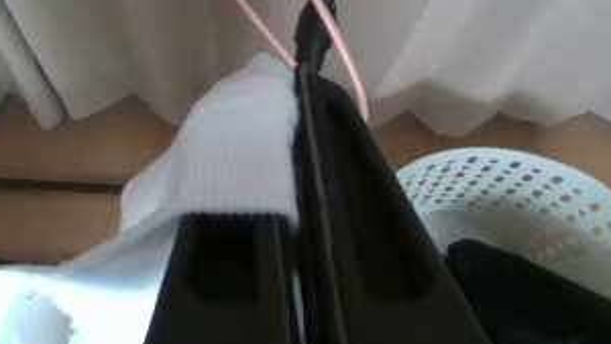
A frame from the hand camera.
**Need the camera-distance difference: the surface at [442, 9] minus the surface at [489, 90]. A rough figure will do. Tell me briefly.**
Approximately -24 centimetres.

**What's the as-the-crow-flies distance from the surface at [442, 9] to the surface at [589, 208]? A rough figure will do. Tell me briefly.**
They're about 42 centimetres apart.

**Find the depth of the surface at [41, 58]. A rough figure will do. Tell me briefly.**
It's about 106 centimetres away.

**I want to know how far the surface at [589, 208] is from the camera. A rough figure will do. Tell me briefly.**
113 centimetres, roughly.

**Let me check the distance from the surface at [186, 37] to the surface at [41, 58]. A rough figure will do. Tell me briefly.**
Best guess: 25 centimetres.

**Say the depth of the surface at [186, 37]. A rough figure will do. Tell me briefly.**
I'd estimate 107 centimetres.

